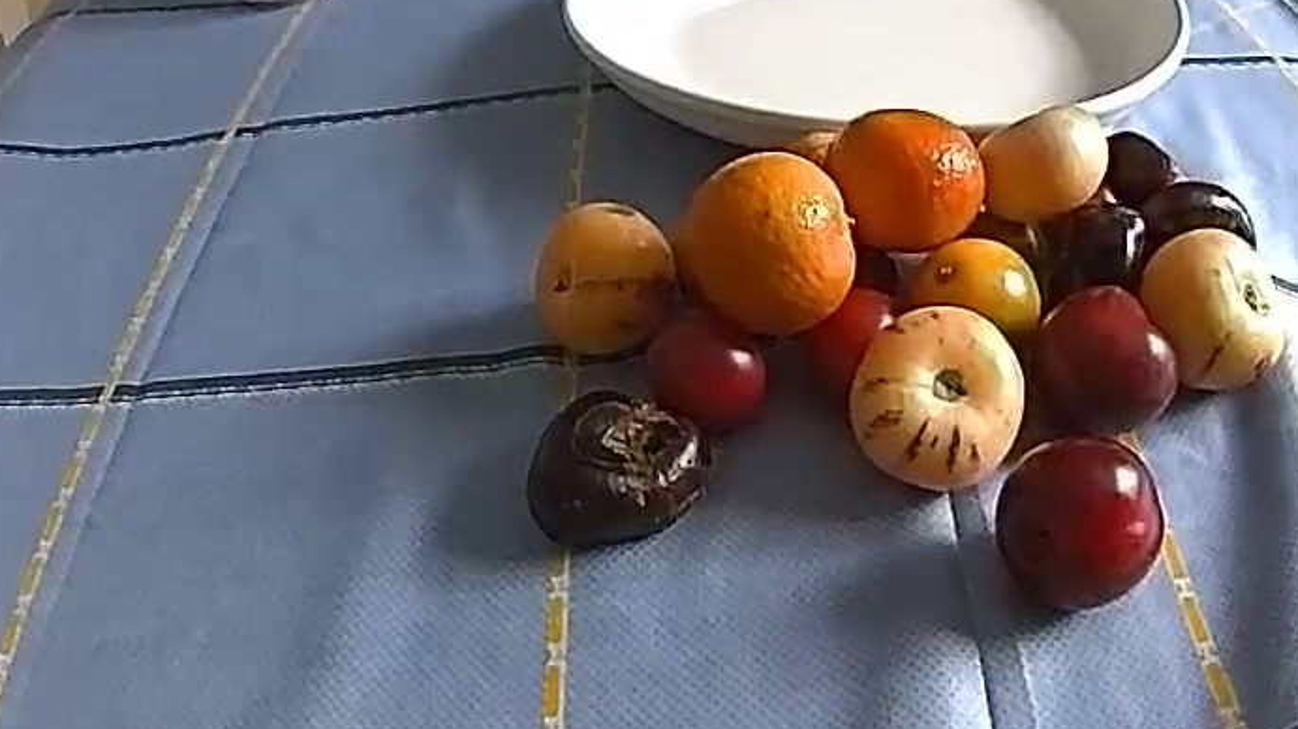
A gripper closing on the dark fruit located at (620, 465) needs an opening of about 0.044 metres.
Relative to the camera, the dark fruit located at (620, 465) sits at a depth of 0.287 metres.
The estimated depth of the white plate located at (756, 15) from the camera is 0.497 metres.
